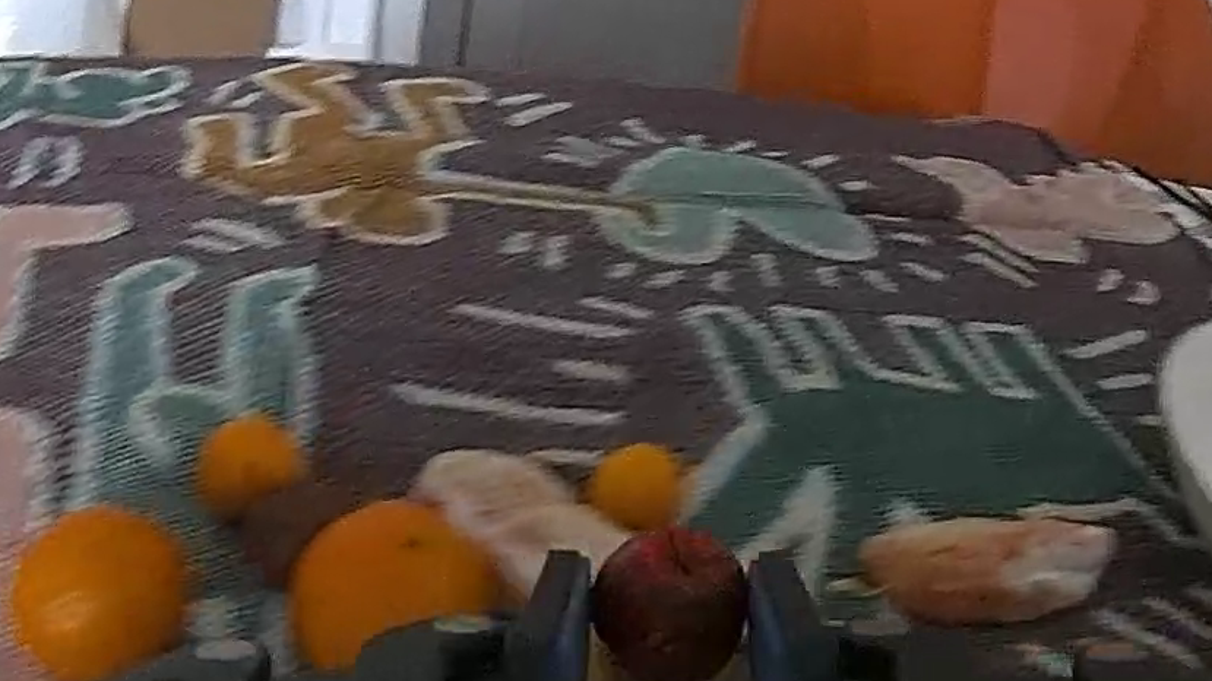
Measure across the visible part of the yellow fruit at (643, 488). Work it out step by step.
Physical size ≈ 2.5 cm
Edges: (585, 488), (683, 488)
Size in the image = 683 - 585 = 98 px
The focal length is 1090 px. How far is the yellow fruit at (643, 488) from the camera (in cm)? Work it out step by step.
Depth = focal length · physical size / size in the image = 1090 · 2.5 / 98 = 27.8 cm
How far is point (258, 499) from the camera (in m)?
0.236
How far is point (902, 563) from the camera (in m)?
0.268
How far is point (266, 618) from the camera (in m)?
0.222
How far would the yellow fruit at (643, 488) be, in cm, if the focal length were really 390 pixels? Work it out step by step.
Depth = focal length · physical size / size in the image = 390 · 2.5 / 98 = 9.9 cm
